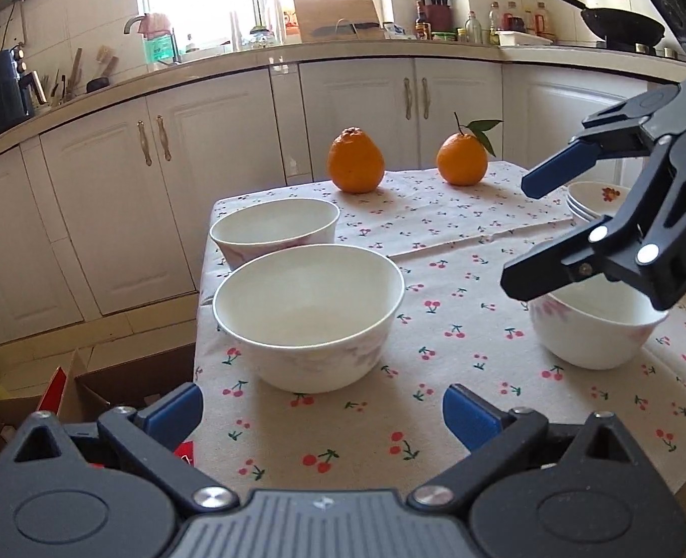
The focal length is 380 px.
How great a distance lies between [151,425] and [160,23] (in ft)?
4.843

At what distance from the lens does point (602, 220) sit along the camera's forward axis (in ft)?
0.356

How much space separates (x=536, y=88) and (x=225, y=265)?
1202 millimetres

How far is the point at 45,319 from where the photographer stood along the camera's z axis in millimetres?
1064

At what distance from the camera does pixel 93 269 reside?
106.0cm

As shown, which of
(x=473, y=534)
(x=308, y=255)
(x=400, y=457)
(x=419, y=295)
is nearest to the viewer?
(x=473, y=534)

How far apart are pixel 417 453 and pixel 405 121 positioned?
1179 mm

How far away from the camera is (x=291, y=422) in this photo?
19.3cm

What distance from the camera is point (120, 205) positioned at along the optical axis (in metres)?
1.007

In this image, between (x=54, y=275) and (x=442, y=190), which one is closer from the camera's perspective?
(x=442, y=190)

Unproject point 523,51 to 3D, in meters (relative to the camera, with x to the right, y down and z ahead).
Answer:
(0.600, -0.753, 0.965)

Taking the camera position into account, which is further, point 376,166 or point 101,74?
point 101,74

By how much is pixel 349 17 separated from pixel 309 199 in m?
1.415

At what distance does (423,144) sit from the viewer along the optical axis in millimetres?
1220

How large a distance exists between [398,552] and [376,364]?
0.186m

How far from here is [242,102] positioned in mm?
991

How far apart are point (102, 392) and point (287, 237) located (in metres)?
0.533

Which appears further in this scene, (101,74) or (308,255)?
(101,74)

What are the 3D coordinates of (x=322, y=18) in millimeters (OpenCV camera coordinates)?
(-71, -1088, 1287)

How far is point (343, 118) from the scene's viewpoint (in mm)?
1106

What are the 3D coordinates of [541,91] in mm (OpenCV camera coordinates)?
(665, -629, 1011)

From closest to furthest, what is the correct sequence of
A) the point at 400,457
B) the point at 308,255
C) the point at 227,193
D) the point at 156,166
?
the point at 400,457 < the point at 308,255 < the point at 156,166 < the point at 227,193

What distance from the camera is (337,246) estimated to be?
25.7 centimetres
